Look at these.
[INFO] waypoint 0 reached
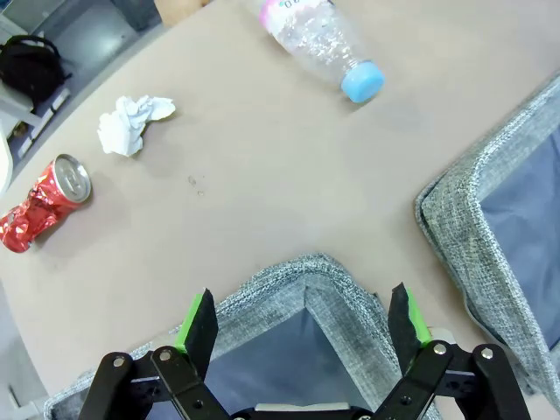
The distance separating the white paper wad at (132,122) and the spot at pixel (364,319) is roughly 24.0 cm.
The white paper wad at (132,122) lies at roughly 25.0 cm from the camera.
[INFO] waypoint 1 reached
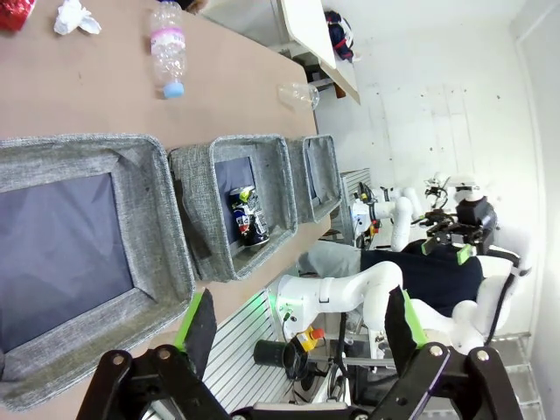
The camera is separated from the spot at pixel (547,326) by 251.5 cm.
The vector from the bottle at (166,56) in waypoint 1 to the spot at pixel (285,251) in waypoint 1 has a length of 54.5 cm.
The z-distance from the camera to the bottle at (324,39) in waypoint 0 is 21.7 cm.
